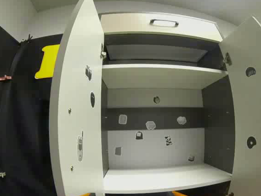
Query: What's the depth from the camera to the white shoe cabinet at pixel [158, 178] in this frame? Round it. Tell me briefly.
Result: 46 cm or so.
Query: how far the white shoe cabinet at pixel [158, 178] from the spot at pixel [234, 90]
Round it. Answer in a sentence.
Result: My estimate is 47 cm.
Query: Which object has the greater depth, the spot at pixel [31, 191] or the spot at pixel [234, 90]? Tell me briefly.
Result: Farther: the spot at pixel [31, 191]
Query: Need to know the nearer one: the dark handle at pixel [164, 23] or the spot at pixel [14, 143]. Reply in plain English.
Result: The dark handle at pixel [164, 23], by the look of it.
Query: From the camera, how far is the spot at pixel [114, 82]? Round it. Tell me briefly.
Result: Approximately 67 cm.
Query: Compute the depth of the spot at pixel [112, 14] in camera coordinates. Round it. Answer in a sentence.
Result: It's about 55 cm away.
